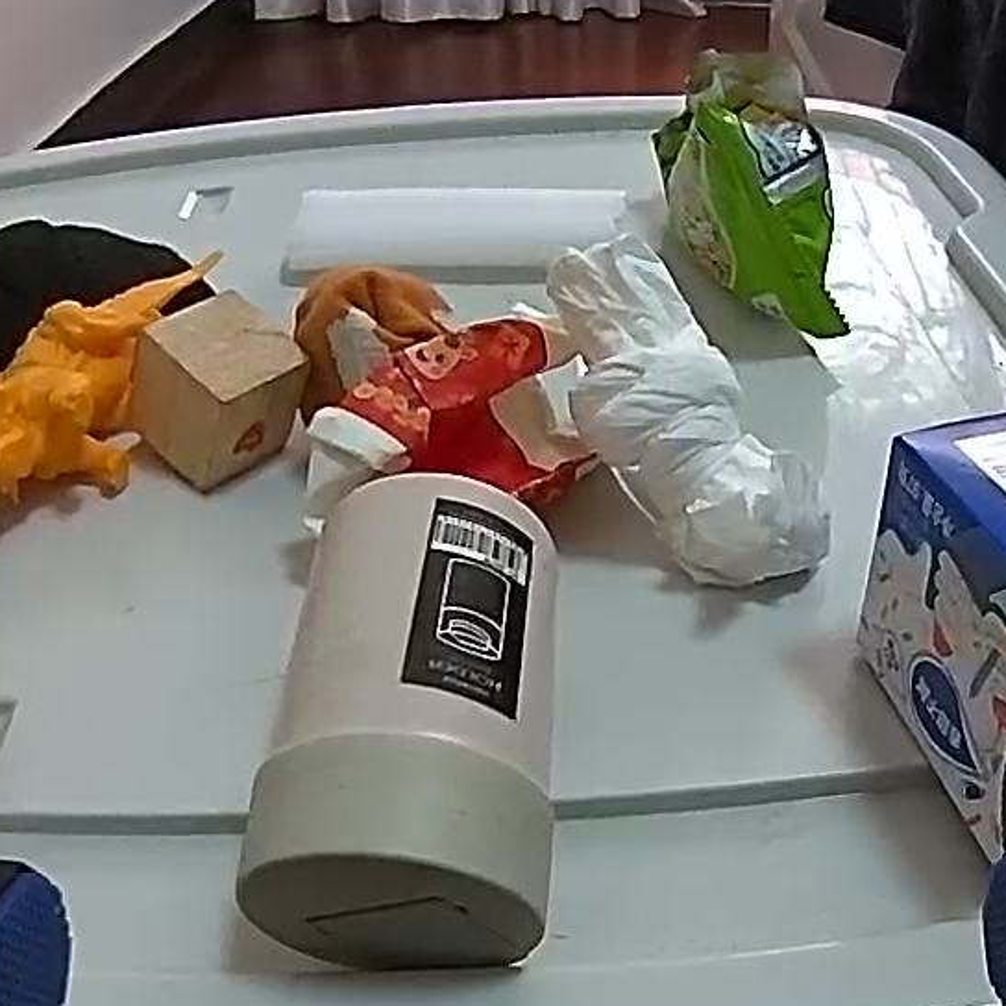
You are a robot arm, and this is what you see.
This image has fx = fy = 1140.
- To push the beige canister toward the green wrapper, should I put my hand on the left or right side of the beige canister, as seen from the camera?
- left
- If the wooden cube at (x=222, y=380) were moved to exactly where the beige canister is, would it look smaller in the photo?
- no
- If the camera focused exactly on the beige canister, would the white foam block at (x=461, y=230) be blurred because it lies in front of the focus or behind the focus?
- behind the focus
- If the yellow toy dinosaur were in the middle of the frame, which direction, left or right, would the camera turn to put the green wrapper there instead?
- right
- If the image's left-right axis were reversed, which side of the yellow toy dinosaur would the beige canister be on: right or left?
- left
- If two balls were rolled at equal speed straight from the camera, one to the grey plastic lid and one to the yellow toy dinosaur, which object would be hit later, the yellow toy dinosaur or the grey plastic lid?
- the yellow toy dinosaur
